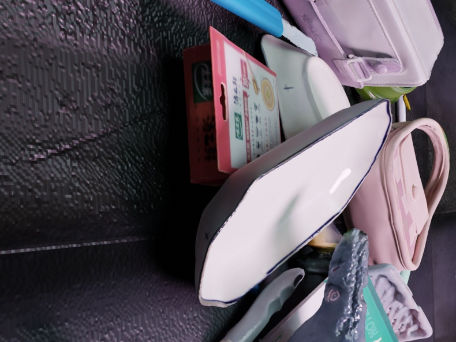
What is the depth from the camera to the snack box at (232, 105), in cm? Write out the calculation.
Opposite edges: (209, 26), (219, 184)
Physical size across the line of sight ≈ 13.7 cm
Apparent size = sqrt((219 - 209)^2 + (184 - 26)^2) = 158 px
Focal length ≈ 530 px
Depth = focal length * physical size / apparent size = 530 * 13.7 / 158 = 46.0 cm
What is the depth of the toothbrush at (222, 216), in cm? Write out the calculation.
Opposite edges: (235, 170), (226, 306)
Physical size across the line of sight ≈ 12.7 cm
Apparent size = sqrt((235 - 226)^2 + (306 - 170)^2) = 136 px
Depth = focal length * physical size / apparent size = 530 * 12.7 / 136 = 49.5 cm
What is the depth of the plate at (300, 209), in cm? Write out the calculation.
Opposite edges: (195, 270), (390, 108)
Physical size across the line of sight ≈ 23.0 cm
Apparent size = sqrt((390 - 195)^2 + (270 - 108)^2) = 254 px
Depth = focal length * physical size / apparent size = 530 * 23.0 / 254 = 48.0 cm
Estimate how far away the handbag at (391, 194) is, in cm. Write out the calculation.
Opposite edges: (421, 118), (372, 264)
Physical size across the line of sight ≈ 22.5 cm
Apparent size = sqrt((421 - 372)^2 + (264 - 118)^2) = 154 px
Depth = focal length * physical size / apparent size = 530 * 22.5 / 154 = 77.4 cm
